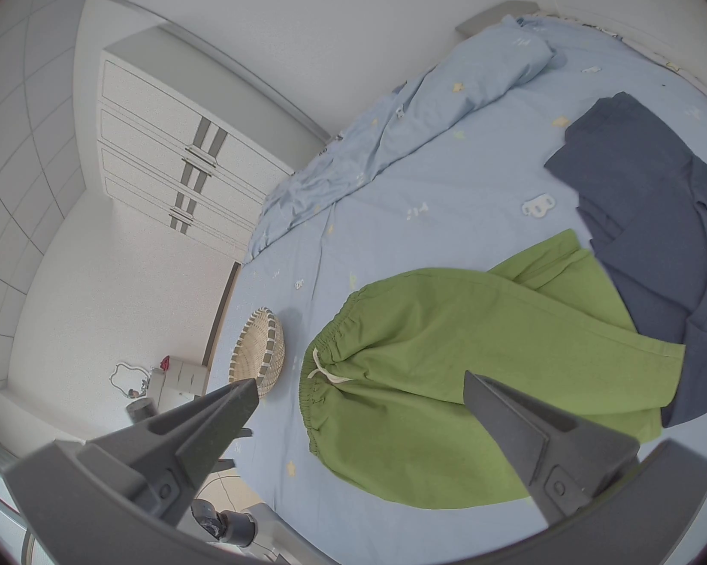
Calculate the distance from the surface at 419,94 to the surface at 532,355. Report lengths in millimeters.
That's roughly 685 mm.
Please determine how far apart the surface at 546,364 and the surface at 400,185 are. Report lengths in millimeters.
Roughly 462 mm in a straight line.
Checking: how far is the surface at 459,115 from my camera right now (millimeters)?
I'd say 426 mm.
